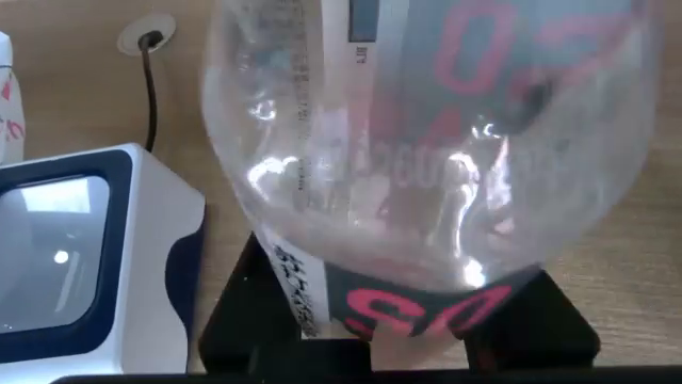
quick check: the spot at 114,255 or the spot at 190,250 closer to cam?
Pretty sure it's the spot at 114,255.
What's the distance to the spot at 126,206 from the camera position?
It's about 0.136 m away.
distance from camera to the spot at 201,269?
Roughly 0.184 m.
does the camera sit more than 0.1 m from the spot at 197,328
Yes
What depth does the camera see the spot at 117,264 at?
I'd say 0.129 m.
